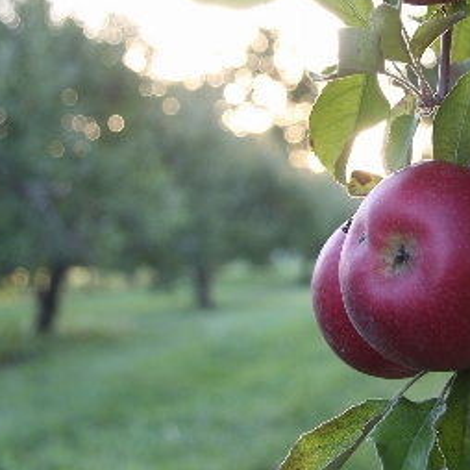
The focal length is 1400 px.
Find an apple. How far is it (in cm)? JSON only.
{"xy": [432, 267], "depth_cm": 47.3}
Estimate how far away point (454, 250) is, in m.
0.47
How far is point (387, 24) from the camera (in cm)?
47.0
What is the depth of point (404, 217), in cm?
47.8
